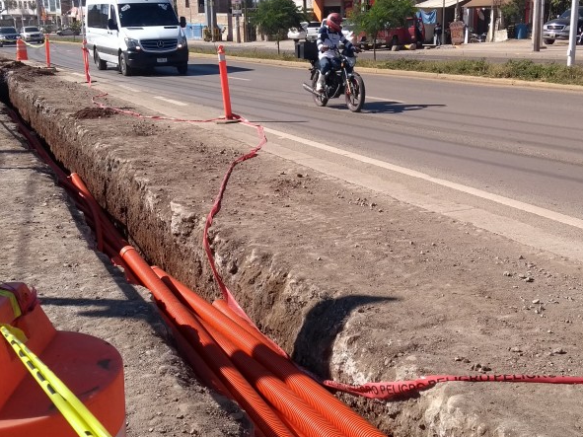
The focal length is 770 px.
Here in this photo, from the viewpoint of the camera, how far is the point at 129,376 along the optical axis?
370cm

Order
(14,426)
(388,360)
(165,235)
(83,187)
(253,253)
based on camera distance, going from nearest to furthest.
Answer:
1. (14,426)
2. (388,360)
3. (253,253)
4. (165,235)
5. (83,187)

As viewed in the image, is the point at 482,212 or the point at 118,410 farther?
the point at 482,212

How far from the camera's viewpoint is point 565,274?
4.82 meters

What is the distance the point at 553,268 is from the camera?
4.93 meters

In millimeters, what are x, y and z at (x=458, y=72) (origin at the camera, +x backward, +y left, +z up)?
(-21719, -4706, 4122)

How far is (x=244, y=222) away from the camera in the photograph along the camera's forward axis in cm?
638

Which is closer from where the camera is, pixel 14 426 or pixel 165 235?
pixel 14 426

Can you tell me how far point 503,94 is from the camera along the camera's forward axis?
56.3ft

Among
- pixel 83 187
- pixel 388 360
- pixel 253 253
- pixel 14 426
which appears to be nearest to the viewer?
pixel 14 426

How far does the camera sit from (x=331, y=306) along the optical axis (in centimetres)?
457

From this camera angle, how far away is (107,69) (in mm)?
29420

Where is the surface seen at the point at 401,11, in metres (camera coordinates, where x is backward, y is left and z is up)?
(-30.09, -4.30, 8.06)

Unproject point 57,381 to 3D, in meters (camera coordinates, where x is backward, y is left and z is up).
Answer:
(-1.72, 0.51, -0.36)

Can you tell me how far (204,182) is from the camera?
788 centimetres

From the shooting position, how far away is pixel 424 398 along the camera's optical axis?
3.51 m

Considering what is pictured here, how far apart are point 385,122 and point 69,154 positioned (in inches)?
198

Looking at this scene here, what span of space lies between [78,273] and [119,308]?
2.44 ft

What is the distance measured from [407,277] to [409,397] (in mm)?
1360

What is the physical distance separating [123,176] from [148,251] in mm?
1136

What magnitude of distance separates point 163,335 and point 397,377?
137 centimetres

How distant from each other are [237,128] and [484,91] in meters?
8.05

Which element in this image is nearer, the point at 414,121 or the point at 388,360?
the point at 388,360
